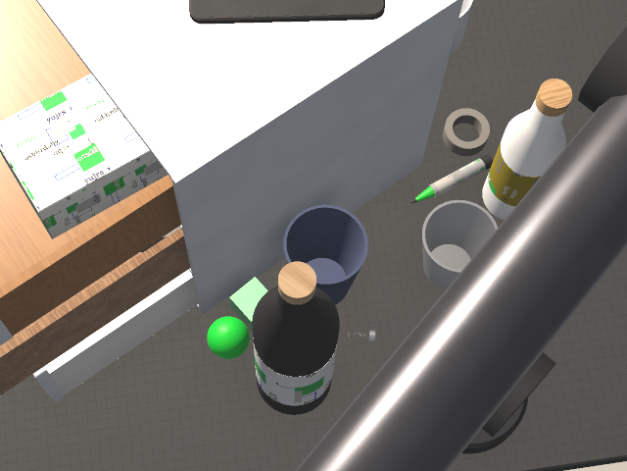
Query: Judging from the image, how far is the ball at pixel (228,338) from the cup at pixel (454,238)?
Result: Approximately 0.26 metres.
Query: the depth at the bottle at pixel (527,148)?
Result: Approximately 1.13 metres.
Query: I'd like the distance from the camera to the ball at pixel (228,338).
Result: Approximately 1.18 metres.
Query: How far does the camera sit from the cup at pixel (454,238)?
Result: Approximately 1.25 metres.
